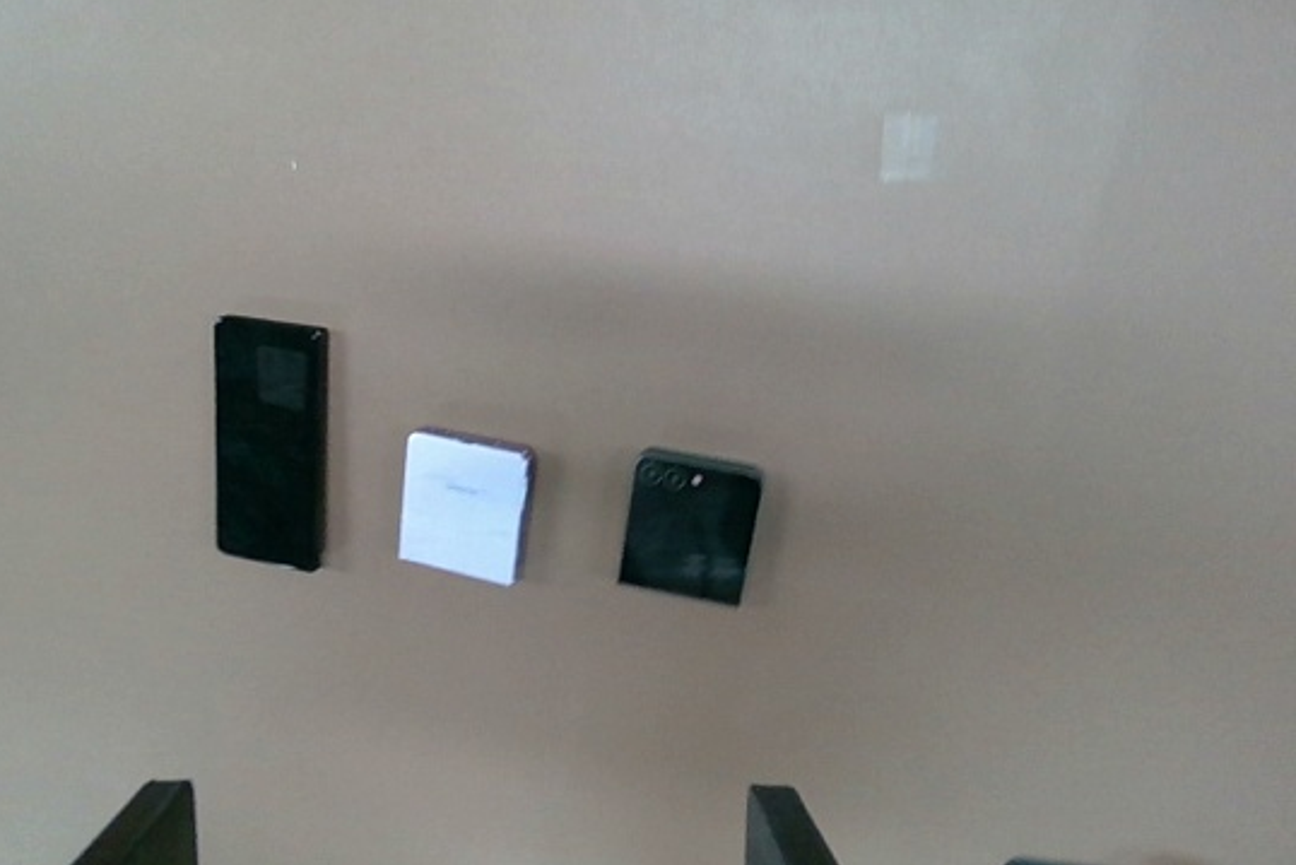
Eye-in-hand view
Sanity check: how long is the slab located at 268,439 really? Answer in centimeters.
16.0 cm
